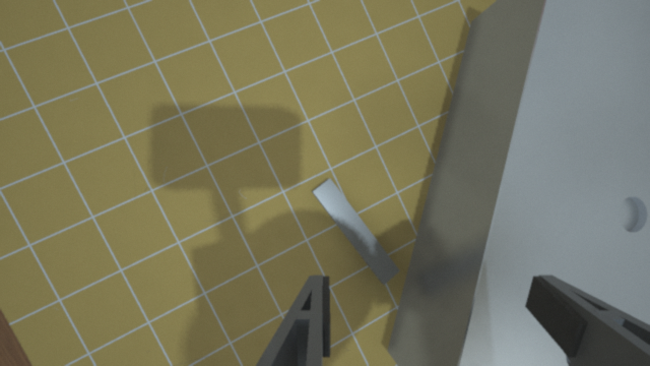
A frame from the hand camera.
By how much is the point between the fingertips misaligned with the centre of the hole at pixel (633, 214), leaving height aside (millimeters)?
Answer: 112 millimetres.
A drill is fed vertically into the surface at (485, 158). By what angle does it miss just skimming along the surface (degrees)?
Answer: 0 degrees.
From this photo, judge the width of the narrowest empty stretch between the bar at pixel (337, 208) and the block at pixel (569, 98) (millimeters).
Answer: 7 millimetres.
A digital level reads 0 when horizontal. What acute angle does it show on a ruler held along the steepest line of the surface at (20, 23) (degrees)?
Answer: 0 degrees.
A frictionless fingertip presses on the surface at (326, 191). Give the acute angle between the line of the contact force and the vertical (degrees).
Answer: 0 degrees.
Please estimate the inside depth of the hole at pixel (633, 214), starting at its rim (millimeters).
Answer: 3 millimetres.
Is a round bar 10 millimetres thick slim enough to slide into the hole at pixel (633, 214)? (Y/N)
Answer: Y.
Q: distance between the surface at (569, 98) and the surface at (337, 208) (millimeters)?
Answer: 116 millimetres.
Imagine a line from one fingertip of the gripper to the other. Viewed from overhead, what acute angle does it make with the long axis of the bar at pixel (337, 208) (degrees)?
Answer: 52 degrees.
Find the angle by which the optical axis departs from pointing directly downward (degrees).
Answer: 10 degrees.
